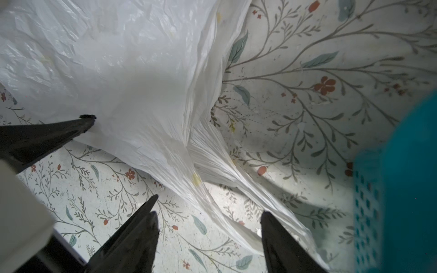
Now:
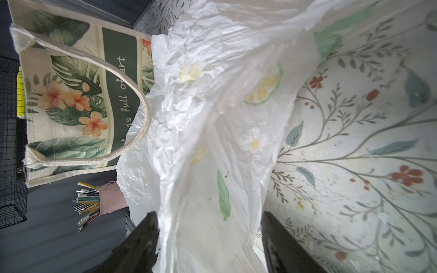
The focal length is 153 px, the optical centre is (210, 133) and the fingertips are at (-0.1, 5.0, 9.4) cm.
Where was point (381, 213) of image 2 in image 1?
[300, 122]
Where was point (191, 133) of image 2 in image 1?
out of view
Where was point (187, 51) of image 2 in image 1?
out of view
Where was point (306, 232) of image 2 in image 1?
[234, 155]
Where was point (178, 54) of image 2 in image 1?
out of view
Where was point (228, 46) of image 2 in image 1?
out of view
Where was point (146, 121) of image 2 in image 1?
out of view
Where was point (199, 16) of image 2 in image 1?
out of view
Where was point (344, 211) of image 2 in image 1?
[271, 126]
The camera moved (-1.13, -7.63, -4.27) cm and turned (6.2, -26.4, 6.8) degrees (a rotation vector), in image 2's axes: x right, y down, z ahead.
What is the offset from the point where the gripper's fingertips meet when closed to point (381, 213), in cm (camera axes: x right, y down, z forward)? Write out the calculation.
Match in image 1: (300, 122)
Lens distortion: small
Without the rotation = (300, 122) rotated by (-6.2, 26.4, -6.8) degrees = (440, 115)
Parallax in y = 115 - 213 = -98 px
Pixels from centre = 115 - 133 = -18 px
Depth = (focal length · move down - pixels from centre · move ahead) / parallax = (153 · (-7.63) - (-18) · (-4.27)) / (-98) = (-1167.39 - 76.86) / (-98) = -1244.25 / (-98) = 12.7 cm
Right of the camera ≈ 14.2 cm
Down from the camera ≈ 6.3 cm
From the fingertips = (right, down, depth) - fingertips = (14.2, 6.3, 12.7) - (-0.1, 5.0, 9.4) = (14.3, 1.3, 3.3) cm
Is that point where the fingertips would close? no
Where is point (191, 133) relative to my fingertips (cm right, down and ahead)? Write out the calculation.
Match in image 1: out of view, so can't triangulate
Estimated depth ≈ 15.0 cm
Right of the camera = (x - centre x) · depth / focal length = (191 - 210) · 15.0 / 153 = -1.9 cm
Down from the camera = (y - centre y) · depth / focal length = (133 - 133) · 15.0 / 153 = 0.0 cm
From the fingertips = (right, down, depth) - fingertips = (-1.9, 0.0, 15.0) - (-0.1, 5.0, 9.4) = (-1.8, -5.0, 5.6) cm
Is that point where the fingertips would close? no
